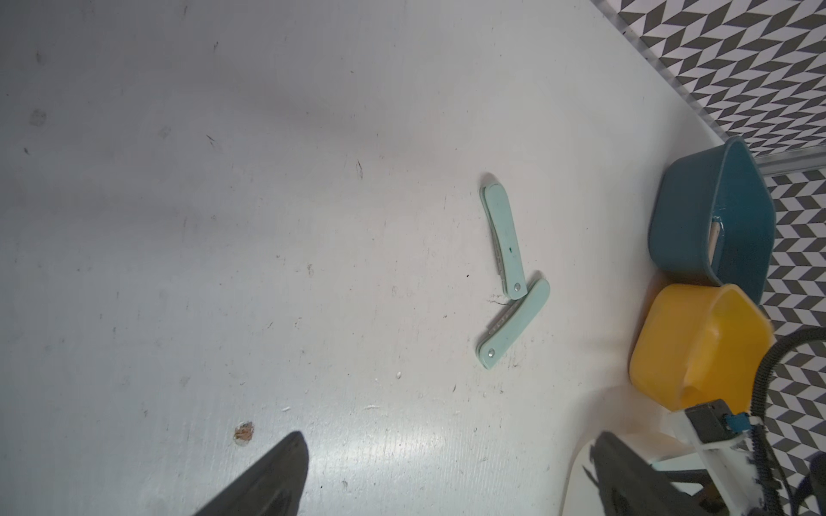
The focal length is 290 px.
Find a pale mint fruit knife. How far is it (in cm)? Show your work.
Position in the image: (494, 198)
Edge pixels: (491, 183), (519, 298)
Span in the image = sqrt((519 - 491)^2 + (298 - 183)^2) = 118 px
Real span ≈ 9.9 cm
Depth = focal length * real span / span in the image = 290 * 9.9 / 118 = 24.3 cm
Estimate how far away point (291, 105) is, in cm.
17.0
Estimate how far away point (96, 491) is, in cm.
14.1
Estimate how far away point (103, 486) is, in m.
0.142
